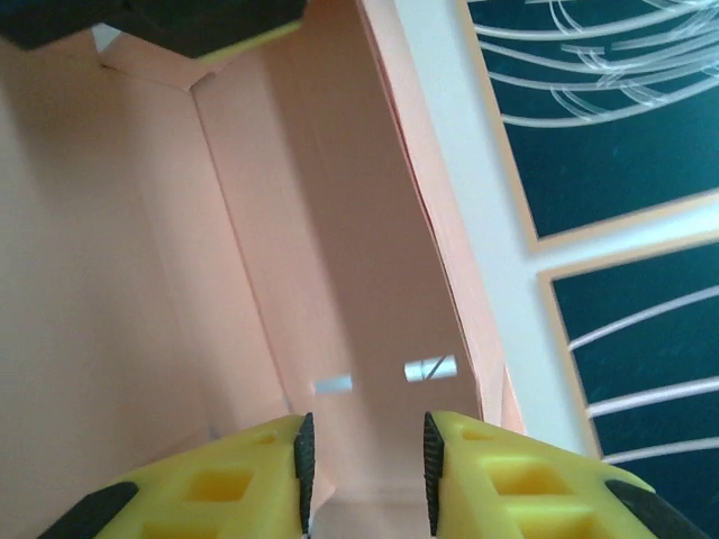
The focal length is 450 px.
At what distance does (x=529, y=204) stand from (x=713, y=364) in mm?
226

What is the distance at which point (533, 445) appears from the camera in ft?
0.24

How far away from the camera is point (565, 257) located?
0.45 m

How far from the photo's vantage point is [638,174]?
0.42 meters

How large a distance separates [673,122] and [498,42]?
18.1 centimetres

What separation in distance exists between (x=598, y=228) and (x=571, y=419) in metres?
0.20

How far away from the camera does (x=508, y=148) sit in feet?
1.50

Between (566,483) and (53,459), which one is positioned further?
(53,459)

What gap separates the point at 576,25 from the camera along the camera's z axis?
0.42 meters

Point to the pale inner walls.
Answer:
(293, 225)

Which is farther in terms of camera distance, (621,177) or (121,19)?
(621,177)

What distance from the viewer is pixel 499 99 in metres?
0.45

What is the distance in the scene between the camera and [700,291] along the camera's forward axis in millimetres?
409

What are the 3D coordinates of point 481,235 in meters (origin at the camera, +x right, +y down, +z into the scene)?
(0.132, -0.042, 0.479)

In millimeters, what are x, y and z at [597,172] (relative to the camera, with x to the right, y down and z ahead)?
(232, -99, 429)

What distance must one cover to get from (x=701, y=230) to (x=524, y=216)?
15.5cm

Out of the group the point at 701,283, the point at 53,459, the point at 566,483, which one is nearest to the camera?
the point at 566,483

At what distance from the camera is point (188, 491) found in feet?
0.22
